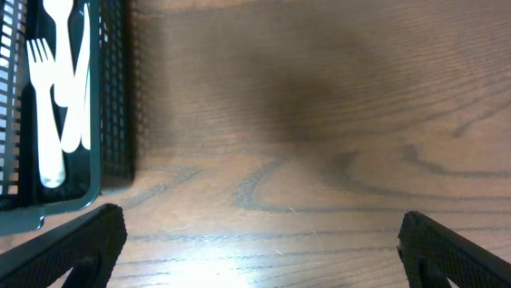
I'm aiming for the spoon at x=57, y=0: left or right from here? left
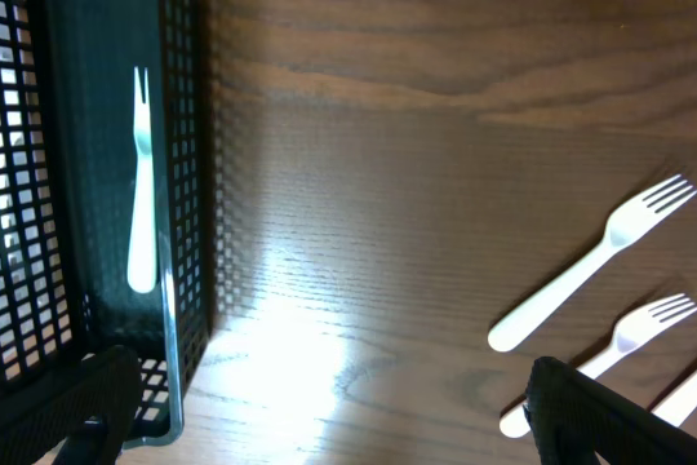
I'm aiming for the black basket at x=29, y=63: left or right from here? left
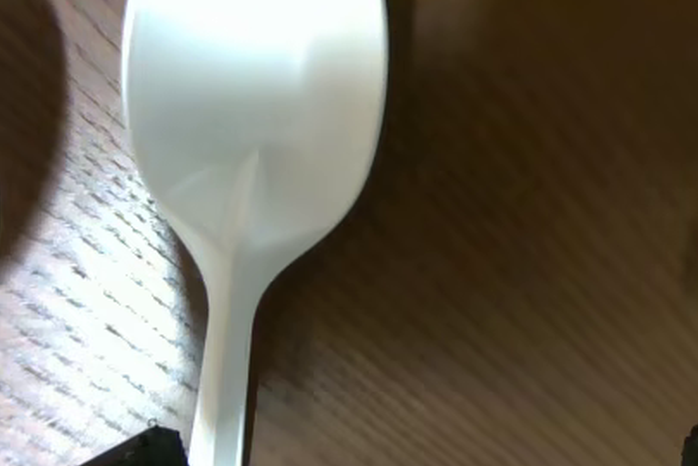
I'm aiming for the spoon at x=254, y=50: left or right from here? left
